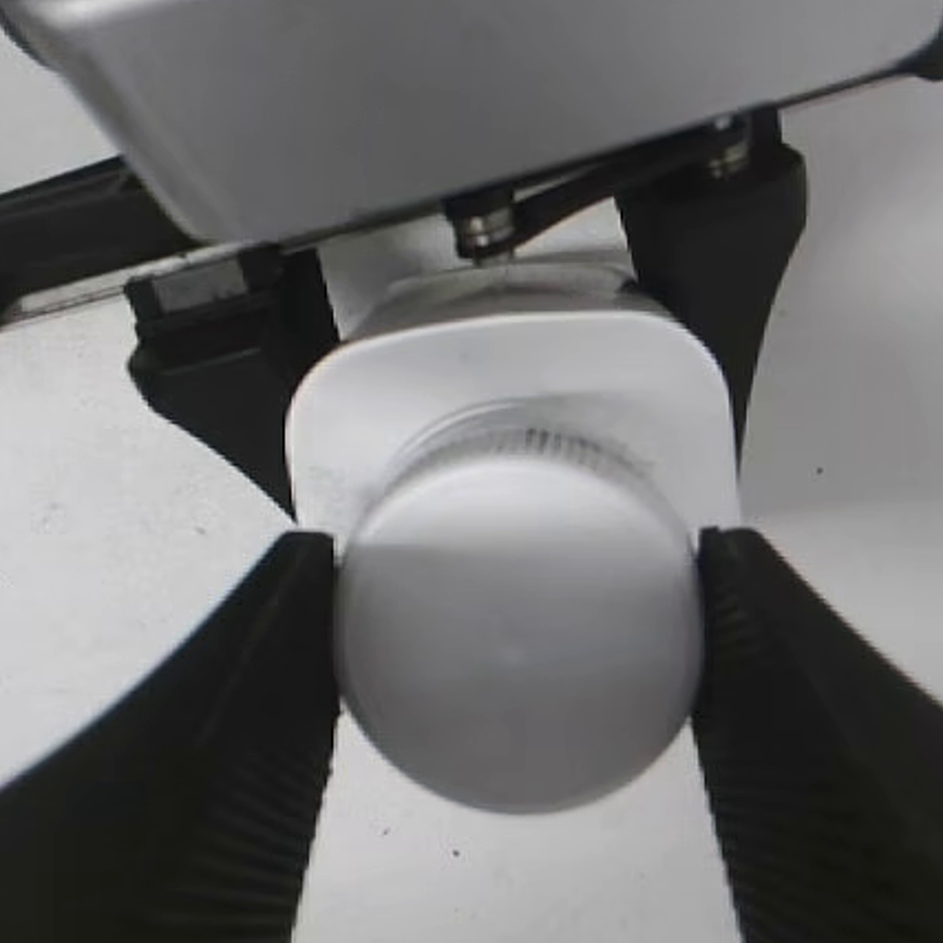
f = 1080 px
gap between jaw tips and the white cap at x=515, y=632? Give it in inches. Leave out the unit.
0.4
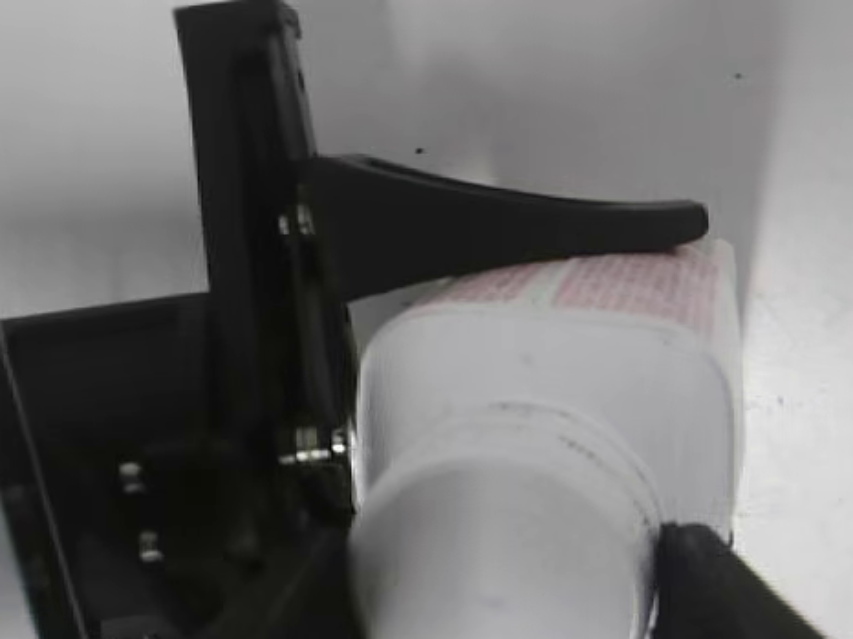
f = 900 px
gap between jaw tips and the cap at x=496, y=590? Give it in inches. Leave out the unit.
0.6
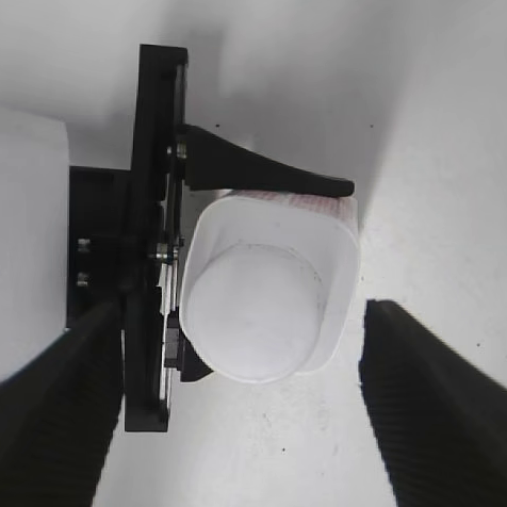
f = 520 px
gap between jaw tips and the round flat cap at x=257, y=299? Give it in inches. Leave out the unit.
1.0
